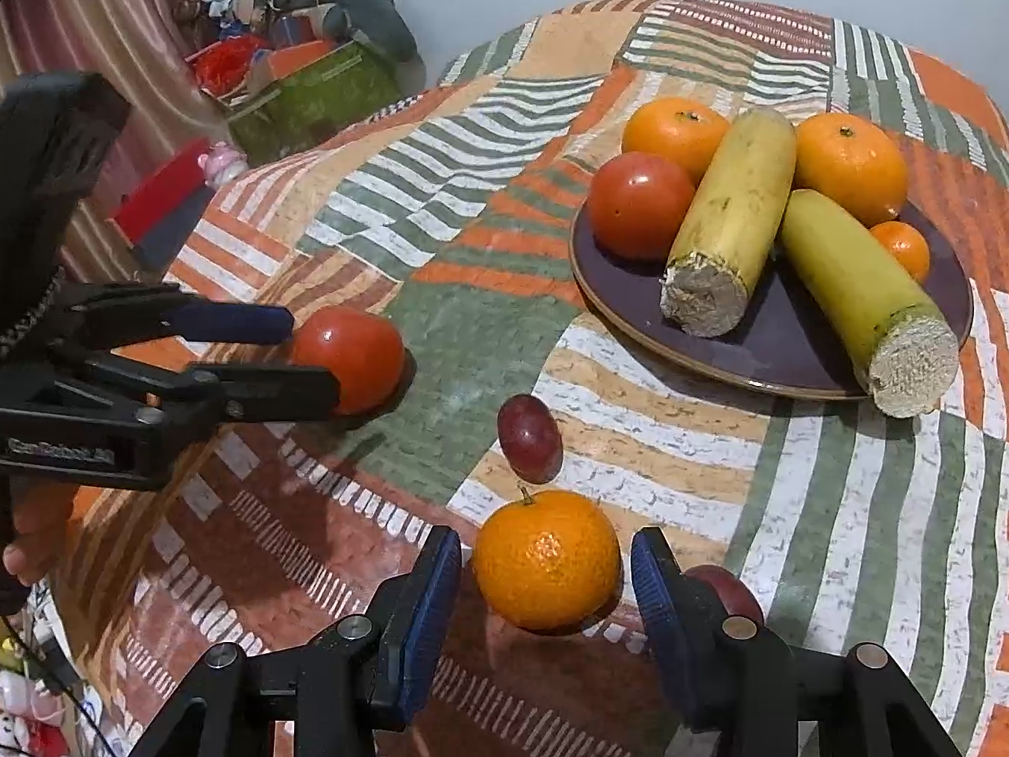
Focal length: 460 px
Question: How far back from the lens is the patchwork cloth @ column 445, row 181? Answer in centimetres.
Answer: 28.9

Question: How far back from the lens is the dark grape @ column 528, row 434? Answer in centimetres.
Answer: 14.2

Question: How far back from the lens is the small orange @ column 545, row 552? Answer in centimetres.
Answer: 10.3

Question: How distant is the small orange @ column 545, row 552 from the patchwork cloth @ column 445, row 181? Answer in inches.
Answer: 11.2

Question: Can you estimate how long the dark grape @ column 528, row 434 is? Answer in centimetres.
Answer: 2.9

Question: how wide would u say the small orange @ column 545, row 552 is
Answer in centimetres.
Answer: 3.6

